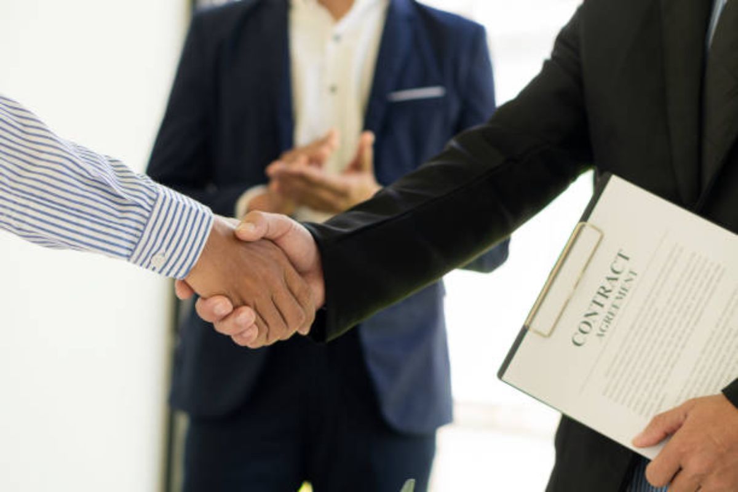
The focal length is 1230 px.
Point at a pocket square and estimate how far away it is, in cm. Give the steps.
Location: (417, 93)
Edges: (387, 97), (445, 90)
Span in the image = √((445 − 387)² + (97 − 90)²) = 58 px
Actual span ≈ 8.6 cm
Depth = focal length × actual span / span in the image = 1230 × 8.6 / 58 = 182.4 cm
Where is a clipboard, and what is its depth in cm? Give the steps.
Location: (559, 281)
Edges: (502, 377), (611, 174)
Span in the image = √((611 − 502)² + (377 − 174)²) = 230 px
Actual span ≈ 22.3 cm
Depth = focal length × actual span / span in the image = 1230 × 22.3 / 230 = 119.3 cm
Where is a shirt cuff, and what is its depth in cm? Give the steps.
Location: (173, 235)
Edges: (155, 271), (189, 198)
Span in the image = √((189 − 155)² + (271 − 198)²) = 81 px
Actual span ≈ 8.7 cm
Depth = focal length × actual span / span in the image = 1230 × 8.7 / 81 = 132.1 cm
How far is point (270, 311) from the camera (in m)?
1.407
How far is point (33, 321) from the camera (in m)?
2.071
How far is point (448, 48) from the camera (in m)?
1.826
